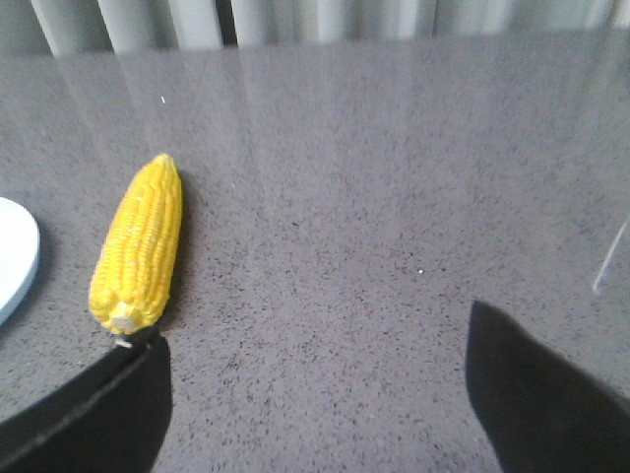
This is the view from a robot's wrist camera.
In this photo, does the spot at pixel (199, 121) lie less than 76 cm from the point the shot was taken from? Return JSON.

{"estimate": true}

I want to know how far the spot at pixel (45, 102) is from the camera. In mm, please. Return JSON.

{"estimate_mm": 577}

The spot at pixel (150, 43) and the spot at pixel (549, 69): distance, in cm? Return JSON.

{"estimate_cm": 52.7}

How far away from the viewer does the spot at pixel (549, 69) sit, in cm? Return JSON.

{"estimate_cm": 58.0}

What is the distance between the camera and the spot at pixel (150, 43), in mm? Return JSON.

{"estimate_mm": 689}

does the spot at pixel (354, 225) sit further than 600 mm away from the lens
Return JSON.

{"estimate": false}

